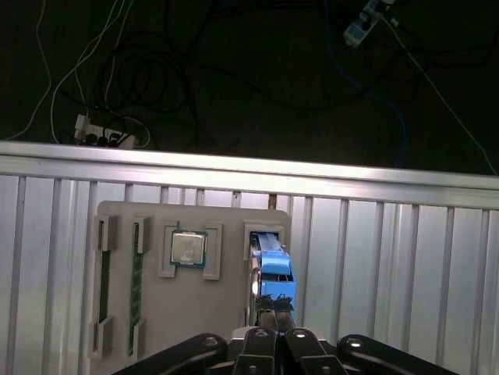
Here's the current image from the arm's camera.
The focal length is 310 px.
Edge to edge, how wide is the square silver processor chip? Use centimeters. Answer: Around 3.5cm
What is the depth value of the square silver processor chip? Use centimeters. Answer: Around 31.7cm
